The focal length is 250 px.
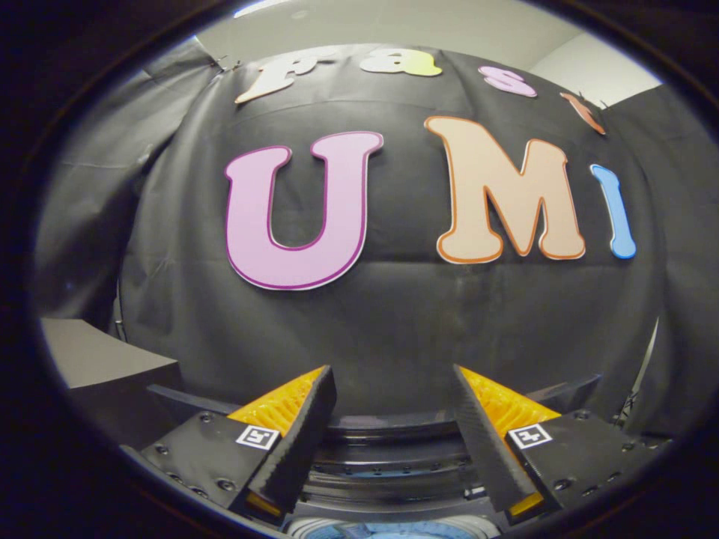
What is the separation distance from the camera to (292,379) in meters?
0.36

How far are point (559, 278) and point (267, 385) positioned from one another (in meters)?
0.56

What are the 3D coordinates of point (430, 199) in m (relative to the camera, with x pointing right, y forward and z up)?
(0.104, 0.348, 0.124)

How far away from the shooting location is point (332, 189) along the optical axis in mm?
368

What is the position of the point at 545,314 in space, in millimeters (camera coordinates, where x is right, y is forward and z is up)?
(308, 318, -84)

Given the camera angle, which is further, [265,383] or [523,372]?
[265,383]

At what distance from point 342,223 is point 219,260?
242 millimetres

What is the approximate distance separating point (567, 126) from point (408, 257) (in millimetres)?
624

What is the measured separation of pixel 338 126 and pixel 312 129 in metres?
0.05

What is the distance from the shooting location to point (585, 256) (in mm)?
318

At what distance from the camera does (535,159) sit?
0.33 meters

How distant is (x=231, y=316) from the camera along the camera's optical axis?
0.39 metres

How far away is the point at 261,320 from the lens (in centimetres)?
37.8

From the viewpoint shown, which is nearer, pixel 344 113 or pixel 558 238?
pixel 558 238

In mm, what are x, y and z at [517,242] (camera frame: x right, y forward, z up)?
(240, 318, 50)

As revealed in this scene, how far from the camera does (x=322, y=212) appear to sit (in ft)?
1.22

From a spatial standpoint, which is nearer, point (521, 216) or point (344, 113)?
point (521, 216)

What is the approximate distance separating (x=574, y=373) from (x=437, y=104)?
2.270ft

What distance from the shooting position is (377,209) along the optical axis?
358 millimetres

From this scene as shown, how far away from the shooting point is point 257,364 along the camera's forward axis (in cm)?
37.4

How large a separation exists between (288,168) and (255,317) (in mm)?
295
